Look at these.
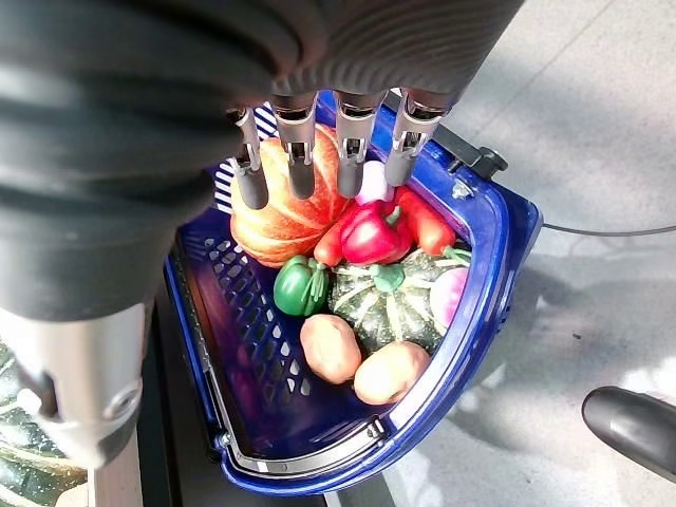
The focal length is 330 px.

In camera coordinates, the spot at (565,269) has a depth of 493 millimeters.
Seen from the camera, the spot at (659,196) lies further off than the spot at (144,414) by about 110 millimeters.
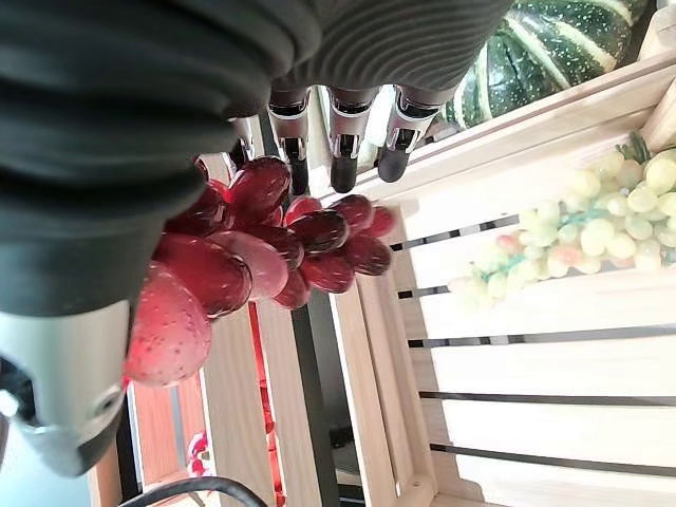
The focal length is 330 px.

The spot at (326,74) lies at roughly 84 millimeters from the camera.
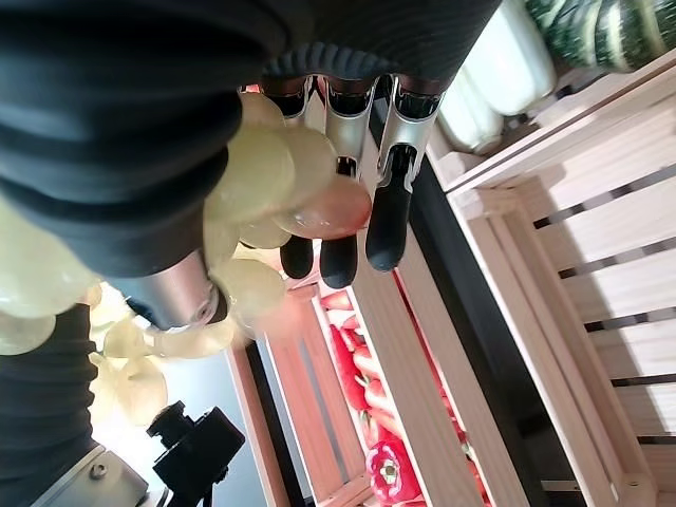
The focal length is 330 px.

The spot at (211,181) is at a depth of 62 millimeters.
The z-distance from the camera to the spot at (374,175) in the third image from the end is 434 millimeters.
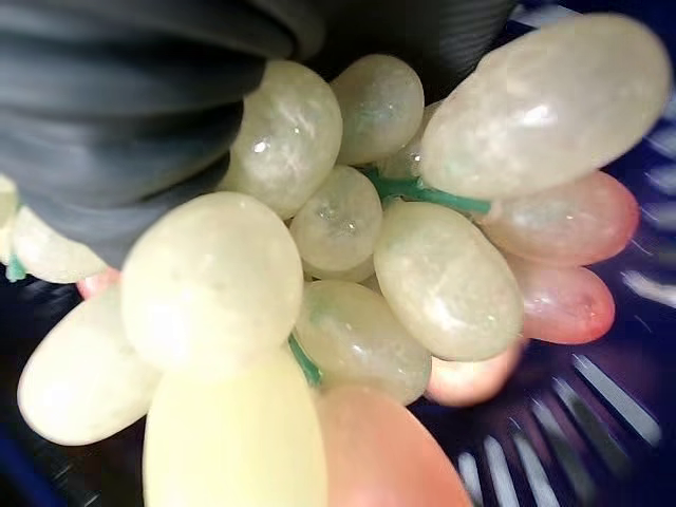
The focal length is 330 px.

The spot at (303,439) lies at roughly 63 millimeters from the camera.
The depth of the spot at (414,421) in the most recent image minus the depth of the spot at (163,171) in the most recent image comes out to 27 millimeters.
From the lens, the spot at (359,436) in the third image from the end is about 392 millimeters away.
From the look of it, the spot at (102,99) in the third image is 41 millimeters from the camera.
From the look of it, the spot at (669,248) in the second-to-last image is 359 millimeters from the camera.
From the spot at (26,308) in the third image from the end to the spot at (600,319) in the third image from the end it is 477 millimeters.
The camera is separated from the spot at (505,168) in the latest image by 67 millimeters.
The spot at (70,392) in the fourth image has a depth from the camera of 66 millimeters.
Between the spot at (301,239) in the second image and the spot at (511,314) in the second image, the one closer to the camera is the spot at (301,239) in the second image.
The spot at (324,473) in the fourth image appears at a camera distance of 64 millimeters.
